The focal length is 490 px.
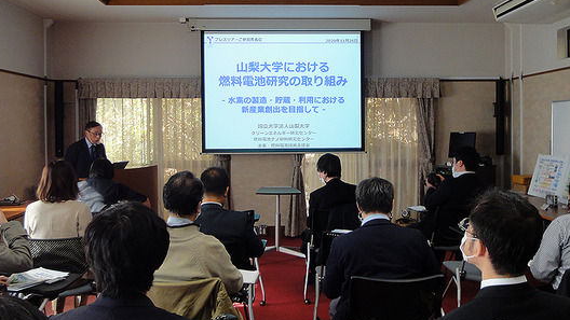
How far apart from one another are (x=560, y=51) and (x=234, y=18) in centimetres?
375

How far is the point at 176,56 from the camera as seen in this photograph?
6404mm

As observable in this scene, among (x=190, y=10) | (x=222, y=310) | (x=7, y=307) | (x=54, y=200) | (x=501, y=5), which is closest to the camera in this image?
(x=7, y=307)

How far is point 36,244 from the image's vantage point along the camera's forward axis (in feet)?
9.04

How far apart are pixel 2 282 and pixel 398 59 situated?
5.40 meters

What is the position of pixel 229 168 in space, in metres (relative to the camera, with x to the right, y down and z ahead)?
(-0.73, 0.11, 6.47)

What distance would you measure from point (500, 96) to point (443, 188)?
10.1 feet

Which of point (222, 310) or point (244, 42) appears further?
point (244, 42)

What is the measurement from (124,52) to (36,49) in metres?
1.03

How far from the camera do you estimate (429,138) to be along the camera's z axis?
651 cm

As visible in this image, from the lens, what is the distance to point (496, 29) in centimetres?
651

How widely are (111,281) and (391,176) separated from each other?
565 centimetres

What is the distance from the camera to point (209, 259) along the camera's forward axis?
6.59ft

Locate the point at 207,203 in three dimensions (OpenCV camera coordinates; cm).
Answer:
(-46, 26, 293)

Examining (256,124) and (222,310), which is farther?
(256,124)

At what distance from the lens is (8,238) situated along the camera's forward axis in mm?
2551

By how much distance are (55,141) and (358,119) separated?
12.7 feet

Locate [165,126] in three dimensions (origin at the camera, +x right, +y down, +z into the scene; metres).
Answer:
(-1.55, -0.44, 6.40)

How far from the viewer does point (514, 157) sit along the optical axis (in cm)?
643

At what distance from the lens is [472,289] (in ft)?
14.4

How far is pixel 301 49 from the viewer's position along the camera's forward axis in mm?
6127

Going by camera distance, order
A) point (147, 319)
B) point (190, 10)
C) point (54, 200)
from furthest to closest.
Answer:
point (190, 10)
point (54, 200)
point (147, 319)
